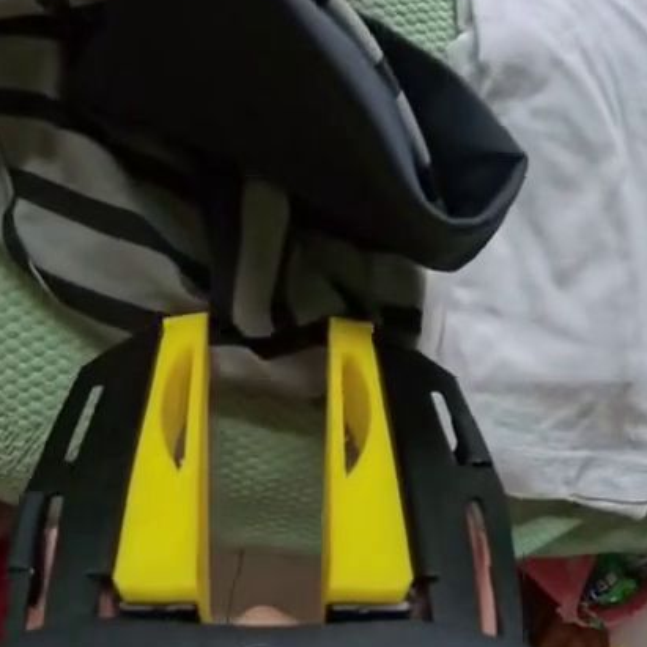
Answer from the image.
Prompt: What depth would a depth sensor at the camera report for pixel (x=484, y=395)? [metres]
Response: 0.212m

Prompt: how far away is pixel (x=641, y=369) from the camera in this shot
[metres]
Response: 0.218m

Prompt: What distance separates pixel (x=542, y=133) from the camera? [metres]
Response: 0.200m

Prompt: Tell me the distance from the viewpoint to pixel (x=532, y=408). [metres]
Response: 0.213m

